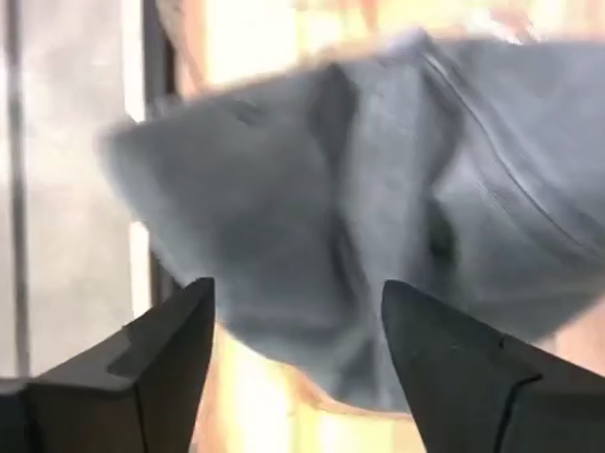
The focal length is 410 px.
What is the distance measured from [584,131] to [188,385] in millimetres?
134

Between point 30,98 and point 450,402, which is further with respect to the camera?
point 30,98

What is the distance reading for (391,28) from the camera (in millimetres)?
249

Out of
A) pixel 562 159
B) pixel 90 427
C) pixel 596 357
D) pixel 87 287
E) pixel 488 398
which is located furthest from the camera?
pixel 87 287

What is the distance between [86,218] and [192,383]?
152.8 centimetres

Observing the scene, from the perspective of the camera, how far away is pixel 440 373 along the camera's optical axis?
81mm

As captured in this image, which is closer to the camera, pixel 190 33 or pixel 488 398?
pixel 488 398

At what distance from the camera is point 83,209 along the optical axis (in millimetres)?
1409

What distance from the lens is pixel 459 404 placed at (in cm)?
7.5

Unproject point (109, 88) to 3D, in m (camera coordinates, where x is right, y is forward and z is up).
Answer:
(-0.676, 1.371, 0.482)

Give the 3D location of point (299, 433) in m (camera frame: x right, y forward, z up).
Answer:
(-0.003, 0.268, -0.137)

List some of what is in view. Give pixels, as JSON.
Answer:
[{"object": "hat", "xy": [392, 189]}]

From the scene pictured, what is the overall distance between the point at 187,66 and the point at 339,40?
0.112 m

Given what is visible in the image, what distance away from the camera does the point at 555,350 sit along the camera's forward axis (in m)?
0.223

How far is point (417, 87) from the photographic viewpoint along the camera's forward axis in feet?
0.452

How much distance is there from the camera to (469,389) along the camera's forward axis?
73mm

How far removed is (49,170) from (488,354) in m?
1.724

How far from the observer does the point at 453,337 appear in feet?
0.253
